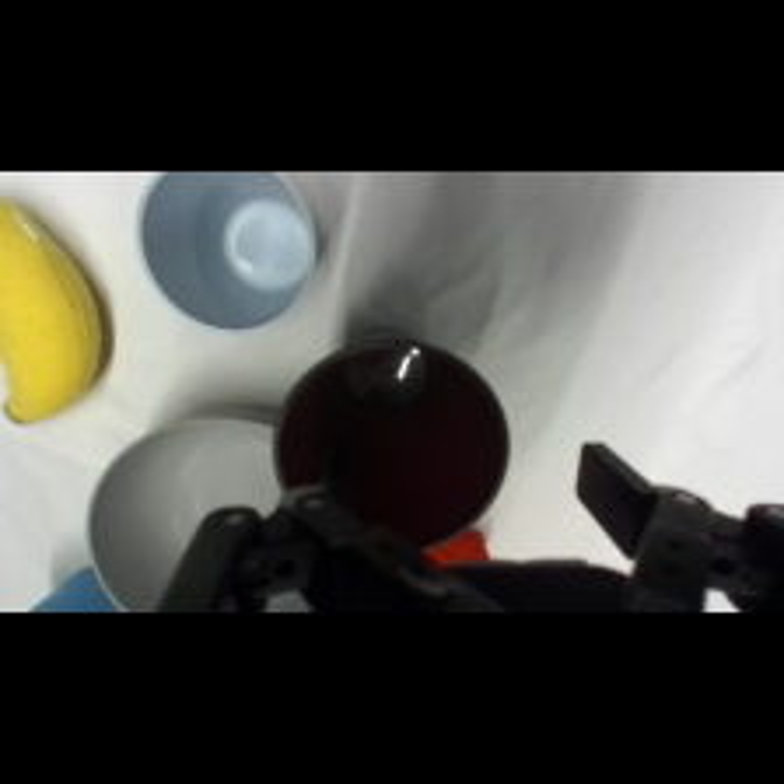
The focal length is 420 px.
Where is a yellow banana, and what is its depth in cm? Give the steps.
Pixel: (50, 323)
Endpoints: (50, 239), (50, 414)
Apparent size = 414 - 239 = 175 px
Real size ≈ 10.6 cm
Depth = focal length × real size / apparent size = 420 × 10.6 / 175 = 25.4 cm
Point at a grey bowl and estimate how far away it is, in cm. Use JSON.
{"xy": [225, 250], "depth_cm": 25.7}
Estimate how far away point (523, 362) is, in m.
0.288
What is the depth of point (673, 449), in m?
0.312
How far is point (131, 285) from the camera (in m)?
0.268
